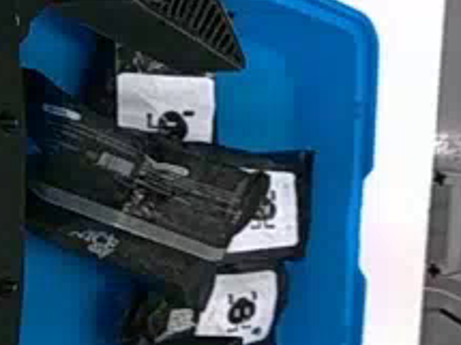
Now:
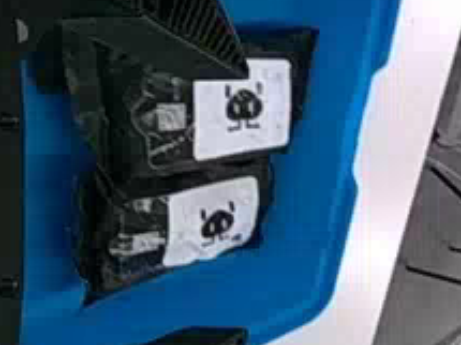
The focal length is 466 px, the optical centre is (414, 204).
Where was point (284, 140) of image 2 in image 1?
[295, 240]
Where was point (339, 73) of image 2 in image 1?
[336, 183]
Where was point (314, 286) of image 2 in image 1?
out of view
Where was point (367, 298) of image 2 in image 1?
out of view
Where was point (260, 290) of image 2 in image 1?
out of view
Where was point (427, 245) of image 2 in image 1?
out of view
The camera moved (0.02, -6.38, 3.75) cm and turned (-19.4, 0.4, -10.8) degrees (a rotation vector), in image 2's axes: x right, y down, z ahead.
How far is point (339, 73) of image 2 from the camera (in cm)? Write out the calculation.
Match in image 1: (336, 183)
Lens distortion: small
With the camera's turn undone = (336, 183) rotated by (19.4, -0.4, 10.8) degrees = (348, 0)
Shift in y = 0 - 73 = -73 px
Pixels from centre = 0 - 204 = -204 px
Depth = (focal length · move down - pixels from centre · move ahead) / shift = (466 · (-6.38) - (-204) · 3.75) / (-73) = (-2973.08 - (-765)) / (-73) = -2208.08 / (-73) = 30.2 cm
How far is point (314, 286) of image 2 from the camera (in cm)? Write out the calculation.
Match in image 1: out of view, so can't triangulate
Depth ≈ 36.5 cm
